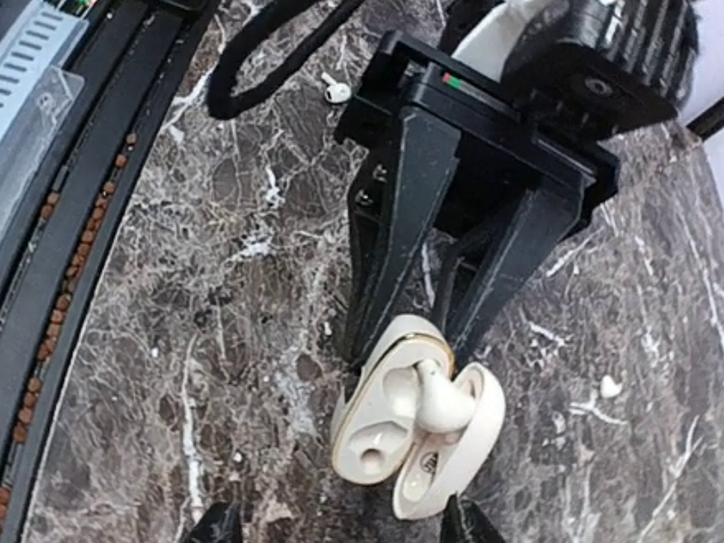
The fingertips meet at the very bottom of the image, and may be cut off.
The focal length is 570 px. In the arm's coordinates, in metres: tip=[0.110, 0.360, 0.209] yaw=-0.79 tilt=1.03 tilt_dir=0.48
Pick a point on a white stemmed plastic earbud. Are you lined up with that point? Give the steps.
White stemmed plastic earbud: pixel (446, 405)
Going straight down, the gripper lands at: (170, 522)
Gap right in the picture ≈ 0.043 m
Gap up in the picture ≈ 0.032 m
Picture right, in the arm's axes = (cos(yaw), sin(yaw)) = (cos(-0.79), sin(-0.79)) = (0.704, -0.710)
Picture up, in the arm's axes = (-sin(yaw), cos(yaw)) = (0.710, 0.704)
Move = gap right × picture right + gap up × picture up = 0.043 × (0.704, -0.710) + 0.032 × (0.710, 0.704) = (0.053, -0.008) m
Target = tip + move = (0.110, 0.360) + (0.053, -0.008) = (0.163, 0.352) m
Distance to move = √(0.053² + (-0.008)²) = 0.054 m
Lined up (within 0.02 m)? 0.054 ≥ 0.02, so no
